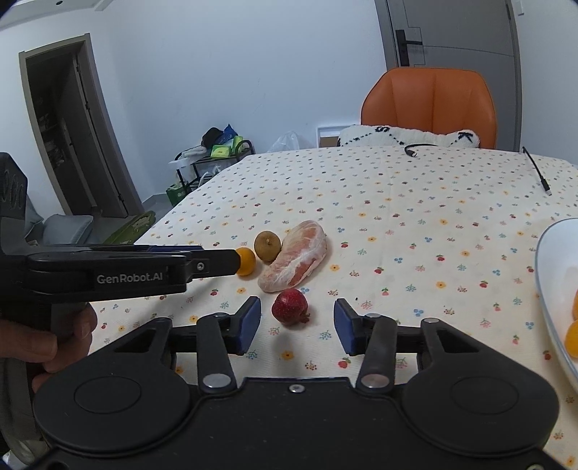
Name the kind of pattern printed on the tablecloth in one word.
Floral
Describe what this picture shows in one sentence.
A hand-held black gripper is open over a cloth-covered table with a small red fruit-like object between its fingers, a few other produce-like items behind it, a white plate at the right edge, and an orange chair at the far end.
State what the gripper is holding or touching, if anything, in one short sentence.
The gripper isn't holding anything.
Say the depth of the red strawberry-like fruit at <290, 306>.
17.8 centimeters
